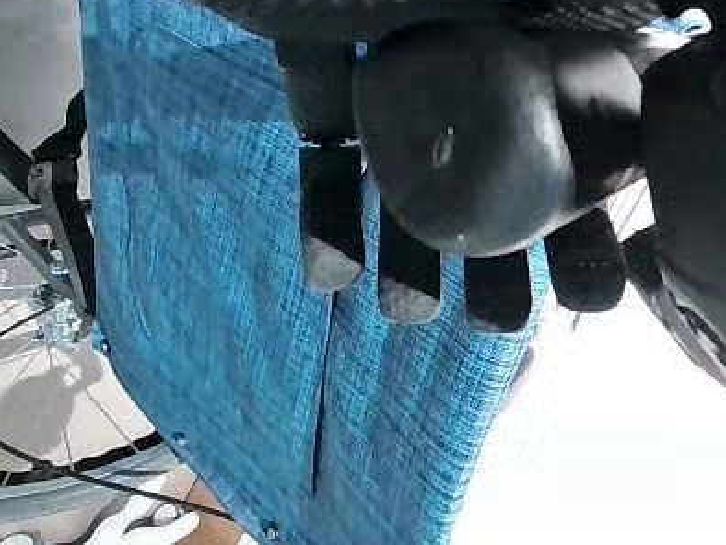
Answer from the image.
So how far away from us is the spot at (362, 407) in this picture, in cm? Reply in plain English.
Answer:
The scene depth at the spot at (362, 407) is 29.0 centimetres.
depth check: the spot at (334, 94) vs the spot at (96, 394), which is farther
Reply in plain English.
Answer:
For the spot at (334, 94) versus the spot at (96, 394), the deeper object is the spot at (96, 394).
So is the spot at (183, 288) further from the camera than 66 centimetres, would you say? Reply YES or NO.
Answer:
NO
For this image, determine the depth of the spot at (715, 275). (in cm) Reply in plain English.
Answer:
Seen from the camera, the spot at (715, 275) lies at a depth of 6.6 centimetres.
